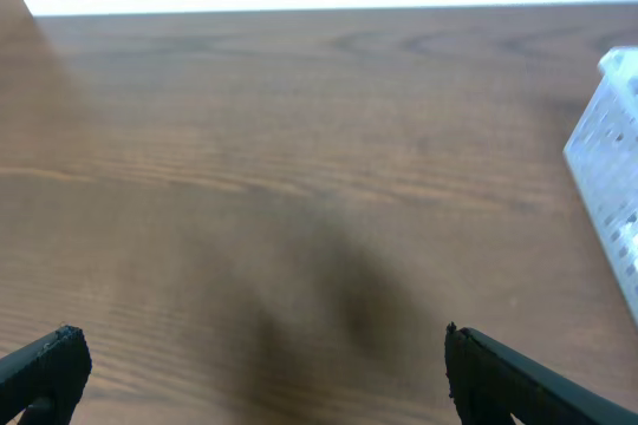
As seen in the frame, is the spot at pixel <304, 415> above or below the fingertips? below
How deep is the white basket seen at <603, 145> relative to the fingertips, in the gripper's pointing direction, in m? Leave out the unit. 0.207
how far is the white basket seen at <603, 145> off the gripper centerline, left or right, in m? 0.254 right
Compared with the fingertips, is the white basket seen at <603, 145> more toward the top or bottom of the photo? top
